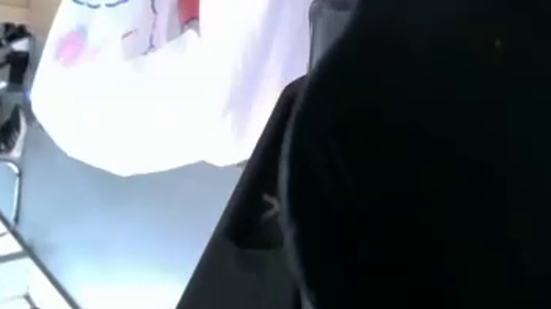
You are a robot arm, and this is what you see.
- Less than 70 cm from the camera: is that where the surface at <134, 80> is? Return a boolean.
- true
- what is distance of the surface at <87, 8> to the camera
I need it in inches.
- about 14.5 in
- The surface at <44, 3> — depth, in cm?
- about 64.6 cm
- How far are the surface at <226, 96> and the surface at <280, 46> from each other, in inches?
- about 1.8 in
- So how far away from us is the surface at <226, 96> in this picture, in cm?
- about 27.1 cm
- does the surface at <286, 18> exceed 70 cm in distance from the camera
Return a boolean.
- false
